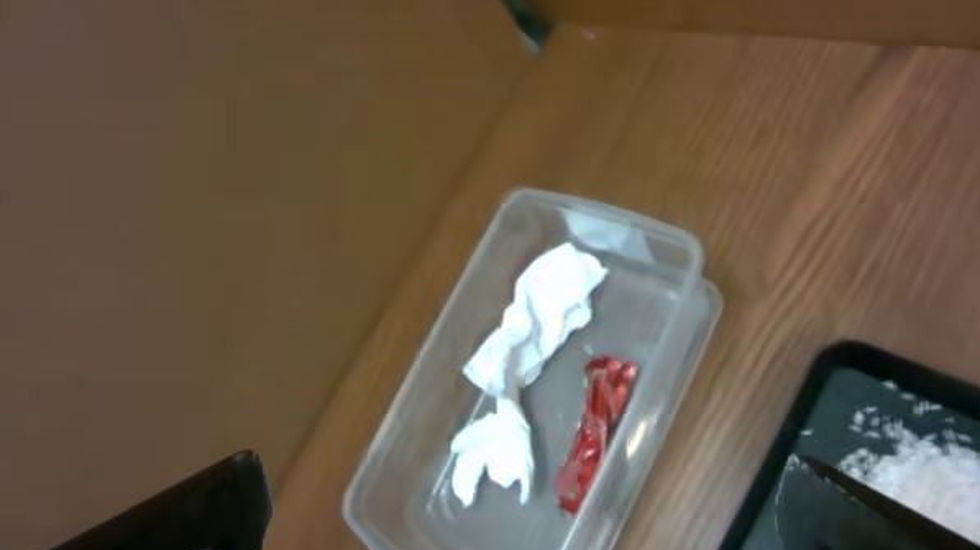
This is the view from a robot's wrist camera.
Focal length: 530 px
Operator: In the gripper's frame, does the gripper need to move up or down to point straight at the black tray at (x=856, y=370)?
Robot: Down.
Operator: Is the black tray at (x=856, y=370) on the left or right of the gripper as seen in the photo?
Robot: Right.
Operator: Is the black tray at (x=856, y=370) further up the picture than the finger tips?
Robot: Yes.
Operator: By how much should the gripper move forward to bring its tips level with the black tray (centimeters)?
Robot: 25.9 cm.
